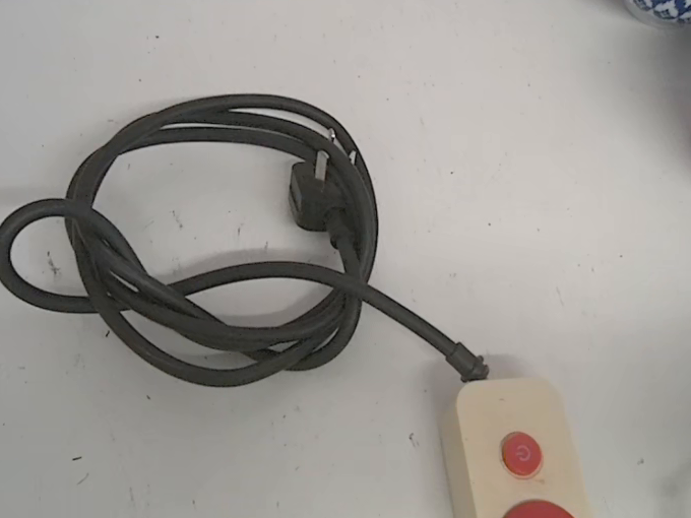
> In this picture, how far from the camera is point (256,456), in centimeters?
29.2 cm
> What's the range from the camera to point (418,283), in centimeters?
34.4 cm
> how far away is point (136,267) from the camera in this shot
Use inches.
11.9 in
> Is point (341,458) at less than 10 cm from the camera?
No
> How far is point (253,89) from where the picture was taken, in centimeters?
39.5 cm
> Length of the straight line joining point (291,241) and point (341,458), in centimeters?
10.6 cm
